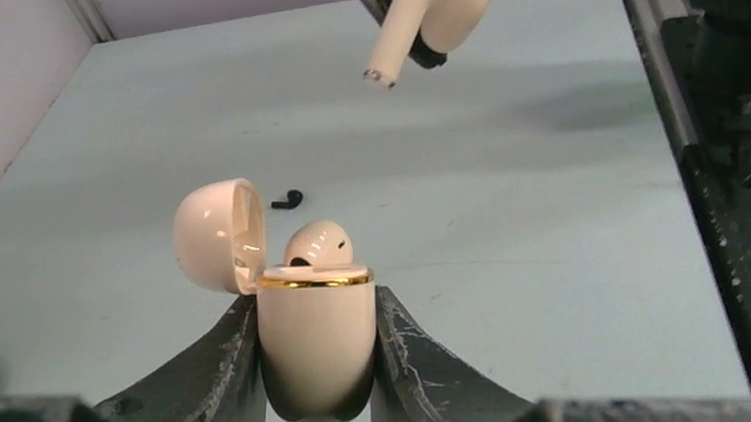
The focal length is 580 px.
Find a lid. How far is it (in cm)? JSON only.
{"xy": [218, 225], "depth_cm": 10.4}
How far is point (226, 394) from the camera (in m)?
0.080
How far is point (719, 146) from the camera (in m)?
0.436
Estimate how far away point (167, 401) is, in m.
0.078
